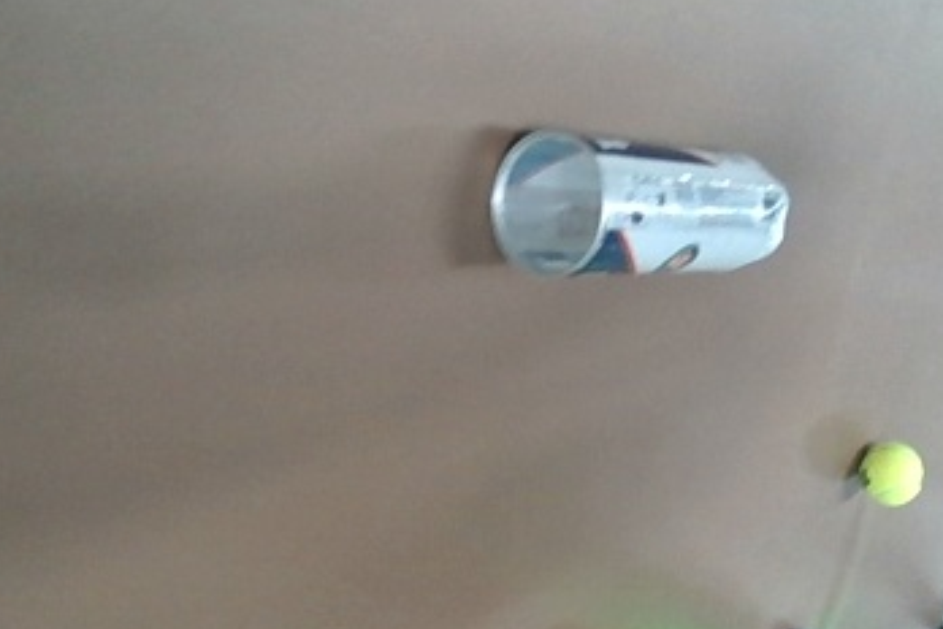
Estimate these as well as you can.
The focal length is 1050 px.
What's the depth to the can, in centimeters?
It's 54.1 cm away.
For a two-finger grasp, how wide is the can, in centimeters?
Roughly 6.8 cm.
